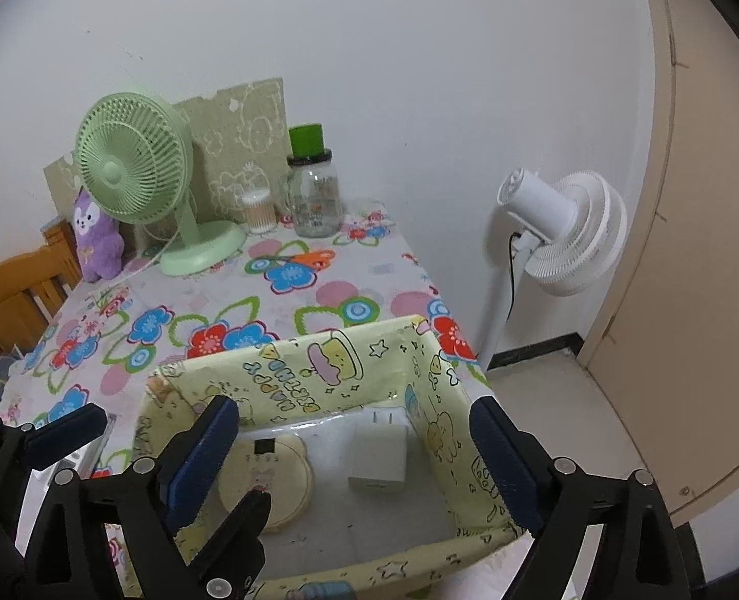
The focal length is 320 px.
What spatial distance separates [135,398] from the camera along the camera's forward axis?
10.52 inches

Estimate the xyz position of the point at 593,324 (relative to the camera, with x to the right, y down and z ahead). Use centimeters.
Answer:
(90.2, 8.7, 103.3)

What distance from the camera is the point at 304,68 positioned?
1.485 feet

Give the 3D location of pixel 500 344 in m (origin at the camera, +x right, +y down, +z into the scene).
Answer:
(0.488, 0.160, 1.091)

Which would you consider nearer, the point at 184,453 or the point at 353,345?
the point at 184,453

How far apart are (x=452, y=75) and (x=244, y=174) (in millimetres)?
464

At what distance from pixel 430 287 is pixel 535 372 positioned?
1.000 meters

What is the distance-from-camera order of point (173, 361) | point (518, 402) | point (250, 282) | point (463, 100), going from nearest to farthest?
point (173, 361), point (250, 282), point (463, 100), point (518, 402)

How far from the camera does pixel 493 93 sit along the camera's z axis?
532 millimetres

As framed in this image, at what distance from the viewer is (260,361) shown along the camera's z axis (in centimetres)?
19.3

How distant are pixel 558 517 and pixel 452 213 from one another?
71.4 centimetres

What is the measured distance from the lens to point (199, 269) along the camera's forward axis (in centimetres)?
46.2

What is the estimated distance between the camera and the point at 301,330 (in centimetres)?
34.6

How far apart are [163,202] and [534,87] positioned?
769 millimetres

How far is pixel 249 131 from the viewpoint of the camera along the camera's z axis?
1.655ft

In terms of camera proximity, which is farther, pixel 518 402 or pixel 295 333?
pixel 518 402

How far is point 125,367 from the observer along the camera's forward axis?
30.2 centimetres

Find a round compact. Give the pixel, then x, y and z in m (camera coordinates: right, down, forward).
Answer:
(266,480), at (-0.074, 0.131, 0.194)
